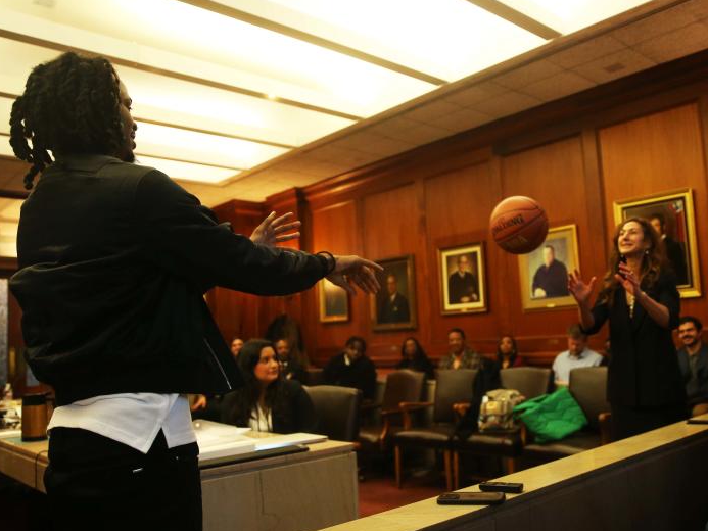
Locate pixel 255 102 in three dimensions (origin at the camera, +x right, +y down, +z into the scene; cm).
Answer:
(-96, -160, 646)

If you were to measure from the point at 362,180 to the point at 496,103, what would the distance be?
257cm

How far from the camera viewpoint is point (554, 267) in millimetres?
6143

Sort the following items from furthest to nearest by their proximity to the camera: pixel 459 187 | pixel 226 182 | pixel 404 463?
1. pixel 226 182
2. pixel 459 187
3. pixel 404 463

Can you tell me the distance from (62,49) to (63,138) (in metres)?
4.11

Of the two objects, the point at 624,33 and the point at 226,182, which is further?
the point at 226,182

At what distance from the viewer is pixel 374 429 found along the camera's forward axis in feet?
19.4

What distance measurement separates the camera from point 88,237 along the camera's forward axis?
3.73 ft

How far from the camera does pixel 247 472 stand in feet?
6.51

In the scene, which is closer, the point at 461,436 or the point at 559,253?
the point at 461,436

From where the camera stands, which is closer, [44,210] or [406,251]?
[44,210]

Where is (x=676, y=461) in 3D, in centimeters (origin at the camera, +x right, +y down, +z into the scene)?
(103, 62, 198)

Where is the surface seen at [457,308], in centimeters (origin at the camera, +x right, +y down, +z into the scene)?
(114, 48, 705)

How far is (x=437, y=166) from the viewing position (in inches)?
289

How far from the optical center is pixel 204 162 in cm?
737

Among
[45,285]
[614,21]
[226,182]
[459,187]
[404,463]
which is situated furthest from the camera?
[226,182]

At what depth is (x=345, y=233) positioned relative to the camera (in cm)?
863

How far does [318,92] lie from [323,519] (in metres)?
4.34

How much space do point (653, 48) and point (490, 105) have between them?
1.58m

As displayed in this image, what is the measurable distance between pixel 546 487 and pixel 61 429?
1.05 meters

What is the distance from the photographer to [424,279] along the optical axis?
751 cm

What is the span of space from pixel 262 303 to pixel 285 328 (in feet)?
3.31

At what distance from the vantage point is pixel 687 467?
2028 millimetres
